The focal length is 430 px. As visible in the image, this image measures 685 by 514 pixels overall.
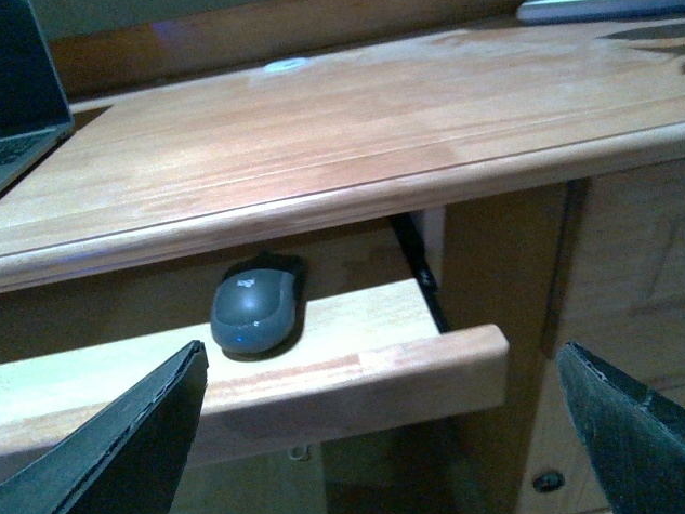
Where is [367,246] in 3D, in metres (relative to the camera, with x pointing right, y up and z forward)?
(0.020, 0.009, 0.345)

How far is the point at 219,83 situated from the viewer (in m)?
0.627

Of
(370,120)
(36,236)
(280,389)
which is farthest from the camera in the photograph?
(370,120)

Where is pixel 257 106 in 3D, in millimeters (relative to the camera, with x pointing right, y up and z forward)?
(-96, 169, 484)

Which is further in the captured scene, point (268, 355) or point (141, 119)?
point (141, 119)

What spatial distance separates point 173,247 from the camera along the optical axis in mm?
271

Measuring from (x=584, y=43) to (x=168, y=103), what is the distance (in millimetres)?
525

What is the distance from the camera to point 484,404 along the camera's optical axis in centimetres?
23.9

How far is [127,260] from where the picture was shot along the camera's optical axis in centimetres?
27.2

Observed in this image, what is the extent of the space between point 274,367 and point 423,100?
28.7 centimetres

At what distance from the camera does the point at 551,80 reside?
401 mm

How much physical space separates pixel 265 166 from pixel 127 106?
0.388 meters

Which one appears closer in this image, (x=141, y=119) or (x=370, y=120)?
(x=370, y=120)

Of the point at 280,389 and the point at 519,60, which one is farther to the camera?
the point at 519,60

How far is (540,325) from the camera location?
1.331 feet

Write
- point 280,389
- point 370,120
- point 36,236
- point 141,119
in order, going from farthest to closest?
point 141,119 → point 370,120 → point 36,236 → point 280,389

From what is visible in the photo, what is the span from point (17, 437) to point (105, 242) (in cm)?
11.5

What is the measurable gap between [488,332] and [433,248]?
0.096 m

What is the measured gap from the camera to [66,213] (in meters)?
0.308

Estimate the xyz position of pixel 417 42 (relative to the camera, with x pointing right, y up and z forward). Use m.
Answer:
(0.115, 0.331, 0.664)

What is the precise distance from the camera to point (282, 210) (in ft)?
0.884

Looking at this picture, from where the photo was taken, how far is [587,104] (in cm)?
33.6

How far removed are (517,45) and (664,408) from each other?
58.2cm
